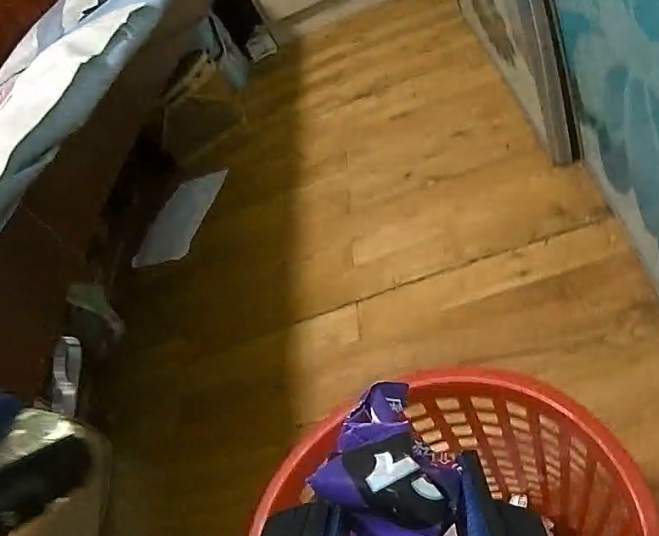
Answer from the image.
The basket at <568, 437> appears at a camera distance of twenty-eight centimetres.
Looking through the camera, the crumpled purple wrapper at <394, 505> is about ten centimetres away.
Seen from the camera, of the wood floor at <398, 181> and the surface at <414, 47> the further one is the surface at <414, 47>.
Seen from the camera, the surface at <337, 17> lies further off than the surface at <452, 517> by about one hundred forty-two centimetres.
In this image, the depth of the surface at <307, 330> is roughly seventy-five centimetres.
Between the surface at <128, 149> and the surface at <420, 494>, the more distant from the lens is the surface at <128, 149>.
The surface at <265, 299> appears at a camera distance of eighty-four centimetres.
